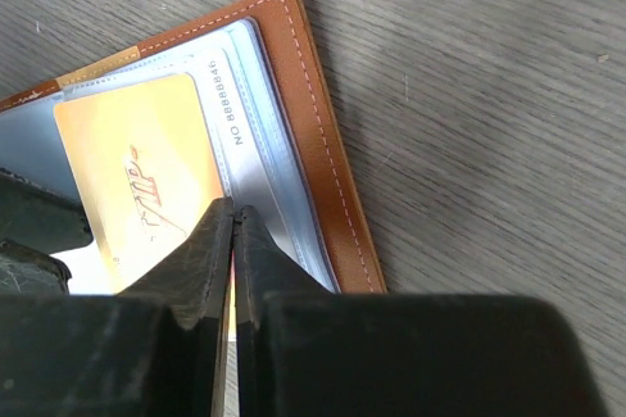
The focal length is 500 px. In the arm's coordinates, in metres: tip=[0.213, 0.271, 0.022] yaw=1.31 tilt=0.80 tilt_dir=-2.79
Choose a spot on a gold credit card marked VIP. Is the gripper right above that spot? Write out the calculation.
Gold credit card marked VIP: at (135, 140)
Going straight down, the gripper lands at: (249, 203)
Offset right in the image ≈ -0.034 m
Offset up in the image ≈ 0.020 m
Image right, in the arm's axes = (cos(yaw), sin(yaw)) = (cos(1.31), sin(1.31)) = (0.258, 0.966)
Image up, in the arm's axes = (-sin(yaw), cos(yaw)) = (-0.966, 0.258)
Move = offset right × image right + offset up × image up = -0.034 × (0.258, 0.966) + 0.020 × (-0.966, 0.258) = (-0.028, -0.028) m
Goal = tip + move = (0.213, 0.271) + (-0.028, -0.028) = (0.185, 0.243) m
Distance to move = √((-0.028)² + (-0.028)²) = 0.040 m
Lined up (within 0.02 m)? 0.040 ≥ 0.02, so no
